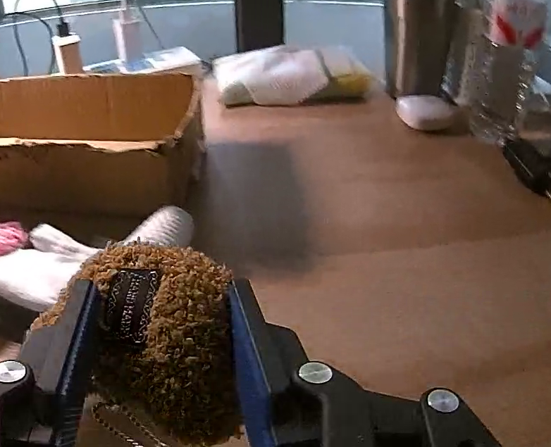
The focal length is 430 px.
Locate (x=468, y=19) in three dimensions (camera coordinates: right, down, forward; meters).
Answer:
(0.231, -0.212, 0.414)

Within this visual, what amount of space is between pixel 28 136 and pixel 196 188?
20.8cm

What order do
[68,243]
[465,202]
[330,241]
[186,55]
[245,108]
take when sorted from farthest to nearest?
[186,55] → [245,108] → [465,202] → [330,241] → [68,243]

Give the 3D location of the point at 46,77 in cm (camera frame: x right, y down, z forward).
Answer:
(-22.0, -14.3, 36.4)

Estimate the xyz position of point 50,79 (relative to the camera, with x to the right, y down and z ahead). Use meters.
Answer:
(-0.215, -0.140, 0.364)

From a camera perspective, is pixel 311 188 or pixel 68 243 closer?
pixel 68 243

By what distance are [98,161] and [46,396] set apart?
9.23 inches

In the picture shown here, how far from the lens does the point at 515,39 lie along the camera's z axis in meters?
0.338

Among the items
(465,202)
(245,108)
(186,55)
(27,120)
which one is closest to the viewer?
(465,202)

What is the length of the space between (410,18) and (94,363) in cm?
45.8

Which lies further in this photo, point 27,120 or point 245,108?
point 245,108

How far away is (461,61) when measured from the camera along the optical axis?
44.7cm

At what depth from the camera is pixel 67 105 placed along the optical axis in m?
0.380

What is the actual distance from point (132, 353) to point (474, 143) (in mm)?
414

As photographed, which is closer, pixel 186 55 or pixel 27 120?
pixel 27 120

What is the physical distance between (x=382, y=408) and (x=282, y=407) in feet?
0.068

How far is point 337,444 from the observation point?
68 mm

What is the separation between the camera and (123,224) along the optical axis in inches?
12.33

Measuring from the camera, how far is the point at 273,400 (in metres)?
0.081

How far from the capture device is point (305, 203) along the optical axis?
34.4 cm

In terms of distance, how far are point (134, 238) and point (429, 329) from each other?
0.632 ft

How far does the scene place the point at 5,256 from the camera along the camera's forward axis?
0.727 feet

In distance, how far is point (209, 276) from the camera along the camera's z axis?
123 mm
